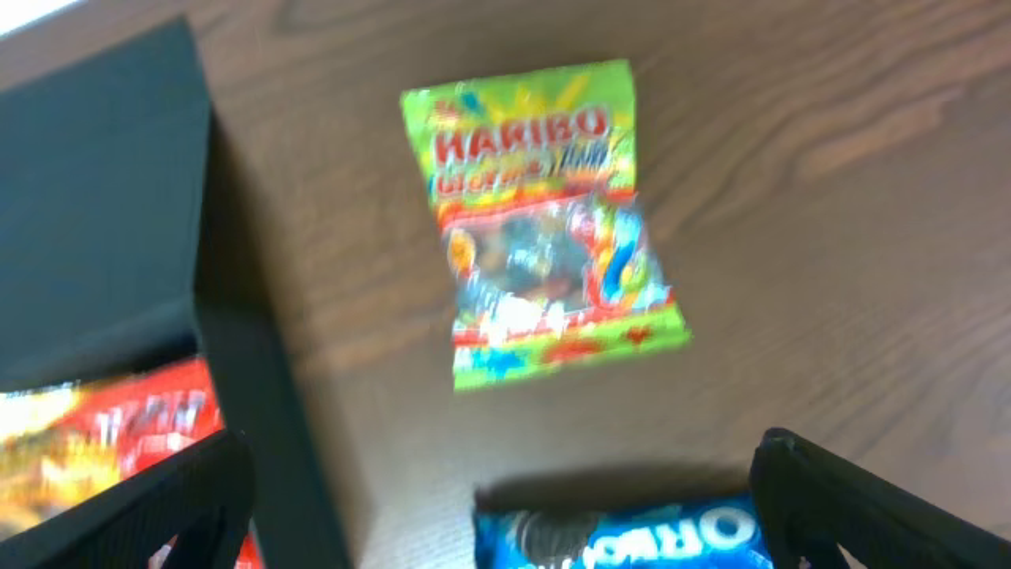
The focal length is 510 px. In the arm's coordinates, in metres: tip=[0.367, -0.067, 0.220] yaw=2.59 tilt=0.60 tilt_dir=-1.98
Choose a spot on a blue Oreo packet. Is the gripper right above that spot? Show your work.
Blue Oreo packet: at (700, 535)
Going straight down, the gripper lands at: (537, 399)
Gap right in the image ≈ 0.087 m
Gap up in the image ≈ -0.066 m
Image right, in the arm's axes = (cos(yaw), sin(yaw)) = (cos(2.59), sin(2.59)) = (-0.852, 0.524)
Image up, in the arm's axes = (-sin(yaw), cos(yaw)) = (-0.524, -0.852)
Move = gap right * image right + gap up * image up = 0.087 * (-0.852, 0.524) + (-0.066) * (-0.524, -0.852) = (-0.040, 0.102) m
New position = tip + move = (0.367, -0.067) + (-0.040, 0.102) = (0.327, 0.035) m
Length of the move = sqrt((-0.040)^2 + 0.102^2) = 0.110 m
Lined up (within 0.02 m)? 0.110 >= 0.02, so no
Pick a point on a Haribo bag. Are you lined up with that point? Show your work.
Haribo bag: at (522, 136)
Going straight down, the gripper lands at: (537, 399)
Gap right in the image ≈ -0.008 m
Gap up in the image ≈ 0.158 m
Image right, in the arm's axes = (cos(yaw), sin(yaw)) = (cos(2.59), sin(2.59)) = (-0.852, 0.524)
Image up, in the arm's axes = (-sin(yaw), cos(yaw)) = (-0.524, -0.852)
Move = gap right * image right + gap up * image up = -0.008 * (-0.852, 0.524) + 0.158 * (-0.524, -0.852) = (-0.076, -0.139) m
New position = tip + move = (0.367, -0.067) + (-0.076, -0.139) = (0.291, -0.206) m
Length of the move = sqrt((-0.076)^2 + (-0.139)^2) = 0.158 m
Lined up (within 0.02 m)? 0.158 >= 0.02, so no
